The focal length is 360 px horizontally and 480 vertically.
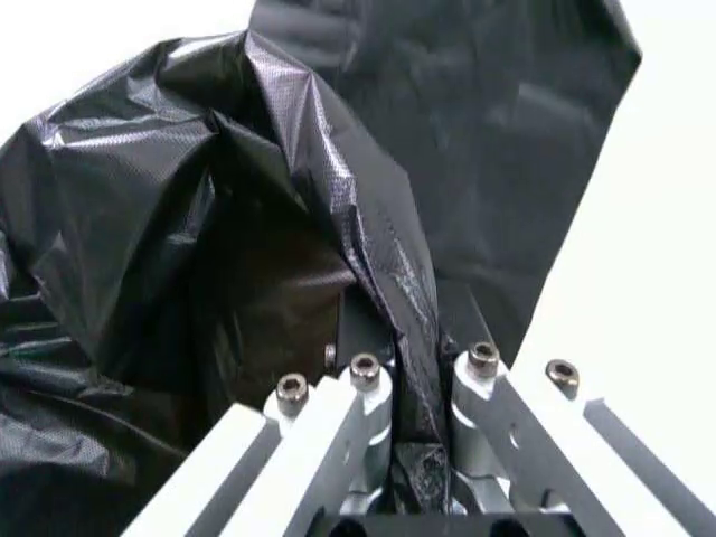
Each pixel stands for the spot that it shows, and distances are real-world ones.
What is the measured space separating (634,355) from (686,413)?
0.172 feet

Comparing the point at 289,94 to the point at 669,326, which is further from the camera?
the point at 669,326

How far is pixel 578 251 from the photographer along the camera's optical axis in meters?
0.319

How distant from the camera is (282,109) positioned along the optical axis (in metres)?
0.113

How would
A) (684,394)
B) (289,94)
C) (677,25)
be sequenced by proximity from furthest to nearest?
(684,394) → (677,25) → (289,94)

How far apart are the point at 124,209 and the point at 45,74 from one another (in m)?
0.363

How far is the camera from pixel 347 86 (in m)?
0.283

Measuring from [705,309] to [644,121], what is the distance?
0.122 meters

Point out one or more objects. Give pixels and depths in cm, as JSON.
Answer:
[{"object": "garbage bag", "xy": [280, 225], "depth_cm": 13.7}]

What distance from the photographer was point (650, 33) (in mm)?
244

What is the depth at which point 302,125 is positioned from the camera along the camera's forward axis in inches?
4.38

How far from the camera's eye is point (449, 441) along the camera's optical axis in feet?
0.325

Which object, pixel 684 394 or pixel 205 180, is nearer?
pixel 205 180

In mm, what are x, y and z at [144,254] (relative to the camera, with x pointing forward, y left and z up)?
(131, 75, 4)

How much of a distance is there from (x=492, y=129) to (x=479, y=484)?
247mm

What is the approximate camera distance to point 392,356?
9.8 centimetres

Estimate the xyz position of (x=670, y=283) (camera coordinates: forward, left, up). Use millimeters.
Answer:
(286, -254, -8)

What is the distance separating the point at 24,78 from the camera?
375mm
